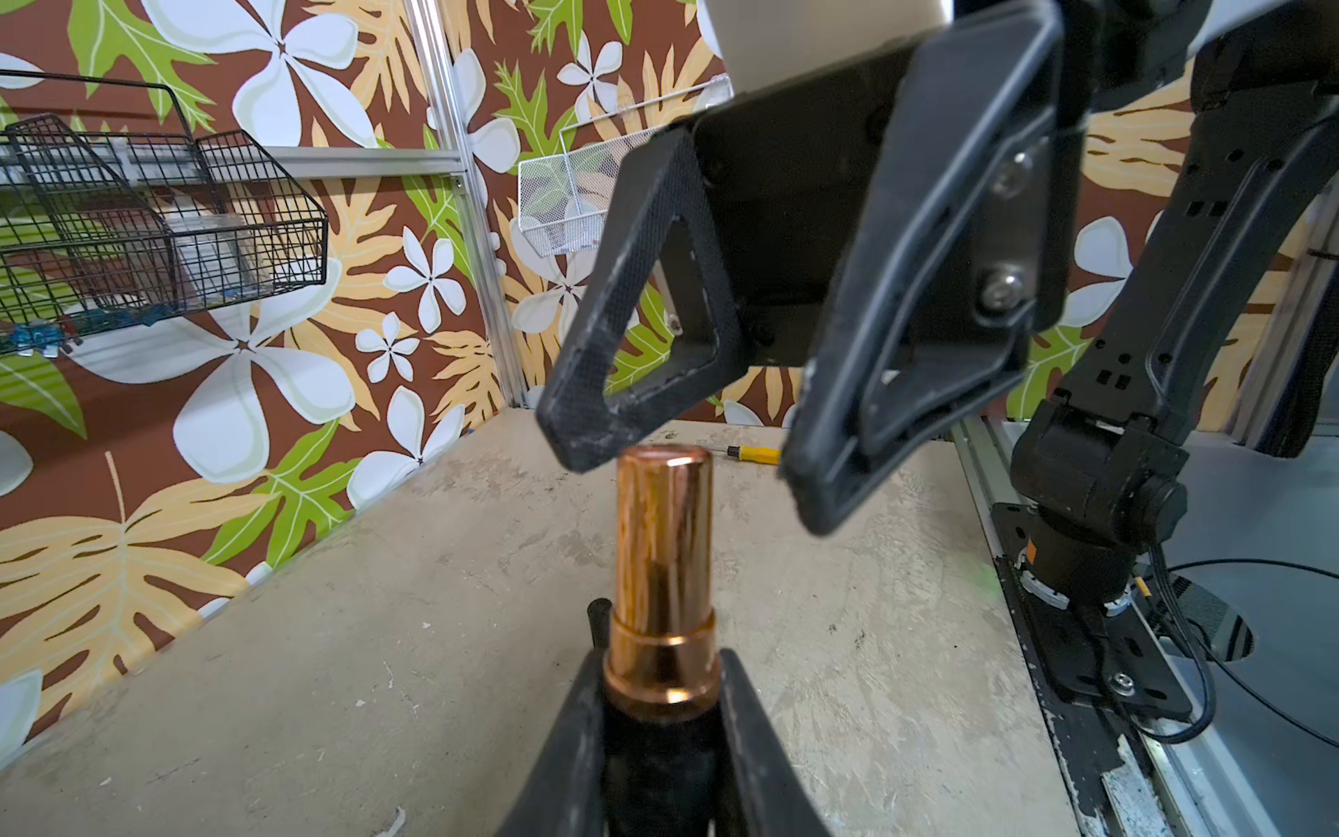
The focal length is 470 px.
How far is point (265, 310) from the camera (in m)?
0.533
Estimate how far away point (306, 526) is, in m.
0.587
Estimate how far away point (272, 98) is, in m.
0.526
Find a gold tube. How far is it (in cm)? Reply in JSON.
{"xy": [662, 664], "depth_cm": 7.2}
